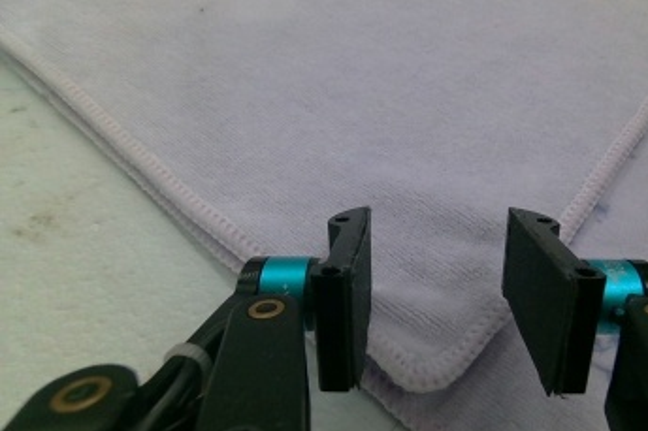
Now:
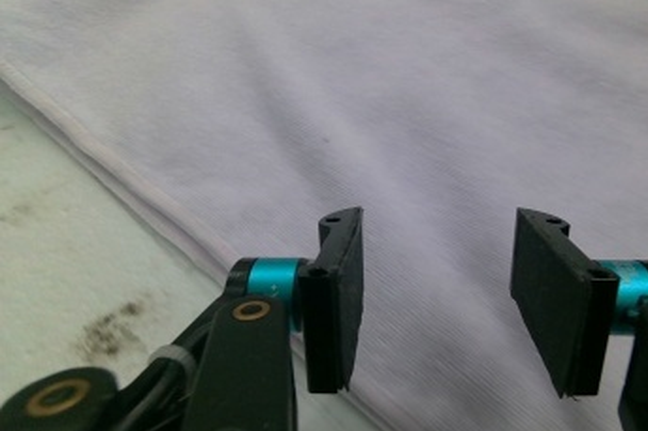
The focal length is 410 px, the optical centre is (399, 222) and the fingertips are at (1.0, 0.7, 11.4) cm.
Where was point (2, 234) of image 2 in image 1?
[20, 253]
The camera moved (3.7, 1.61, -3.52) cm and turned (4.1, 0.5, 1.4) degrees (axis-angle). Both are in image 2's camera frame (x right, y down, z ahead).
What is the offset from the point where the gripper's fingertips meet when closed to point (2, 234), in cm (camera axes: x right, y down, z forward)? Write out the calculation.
Match in image 1: (20, 253)
Lens distortion: small
With the camera's turn undone = (20, 253) rotated by (-4.1, -0.5, -1.4) degrees = (11, 293)
Parallax in y = 293 − 234 = 59 px
Pixels from centre = 293 − 222 = 71 px
Depth = (focal length × move down − pixels from centre × move ahead) ÷ parallax = (410 × 1.61 − 71 × (-3.52)) ÷ 59 = (660.1 − (-249.92)) ÷ 59 = 910.02 ÷ 59 = 15.4 cm
Right of the camera = (x − centre x) × depth ÷ focal length = (2 − 399) × 15.4 ÷ 410 = -14.9 cm
Down from the camera = (y − centre y) × depth ÷ focal length = (234 − 222) × 15.4 ÷ 410 = 0.5 cm
Offset = (right, down, depth) − fingertips = (-14.9, 0.5, 15.4) − (1.0, 0.7, 11.4) = (-15.9, -0.2, 4.0) cm
Would the fingertips close on that exact spot? no
